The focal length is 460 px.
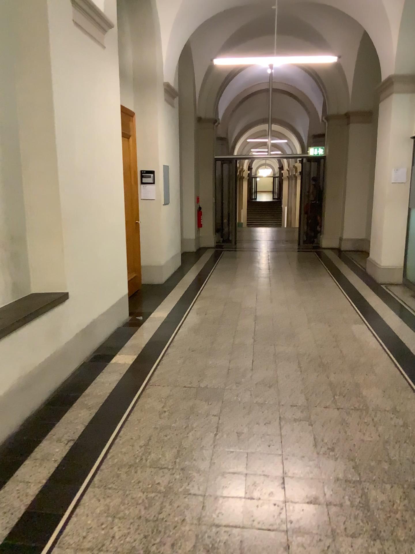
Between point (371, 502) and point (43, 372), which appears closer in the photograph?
point (371, 502)

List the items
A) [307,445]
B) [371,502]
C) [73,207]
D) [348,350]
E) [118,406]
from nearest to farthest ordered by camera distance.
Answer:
[371,502] → [307,445] → [118,406] → [73,207] → [348,350]

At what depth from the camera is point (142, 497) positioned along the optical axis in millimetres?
2293

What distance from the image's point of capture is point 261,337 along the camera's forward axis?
4.61 metres

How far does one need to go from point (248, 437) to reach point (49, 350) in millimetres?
1570

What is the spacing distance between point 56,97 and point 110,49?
1.43 metres

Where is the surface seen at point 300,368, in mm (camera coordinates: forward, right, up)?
(3859, 787, -812)

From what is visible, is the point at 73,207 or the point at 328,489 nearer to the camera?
the point at 328,489

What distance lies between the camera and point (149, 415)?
10.2 feet

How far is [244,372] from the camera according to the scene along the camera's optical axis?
3791 millimetres

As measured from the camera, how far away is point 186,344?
4.43 m

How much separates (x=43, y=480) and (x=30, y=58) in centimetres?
279

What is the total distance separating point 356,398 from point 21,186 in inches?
114

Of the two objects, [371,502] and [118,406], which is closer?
[371,502]

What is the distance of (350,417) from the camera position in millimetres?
3051

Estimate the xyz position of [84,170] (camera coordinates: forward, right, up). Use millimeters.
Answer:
(4012, -1067, 870)

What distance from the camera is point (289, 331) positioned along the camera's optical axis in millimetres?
4785

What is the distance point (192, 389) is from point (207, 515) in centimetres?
135

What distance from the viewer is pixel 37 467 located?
2.53 metres

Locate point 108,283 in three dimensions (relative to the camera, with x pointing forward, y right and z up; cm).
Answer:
(472, -101, -13)

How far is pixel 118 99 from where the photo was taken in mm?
4996

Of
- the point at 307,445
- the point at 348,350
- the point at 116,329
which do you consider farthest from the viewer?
the point at 116,329

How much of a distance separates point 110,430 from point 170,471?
582 mm
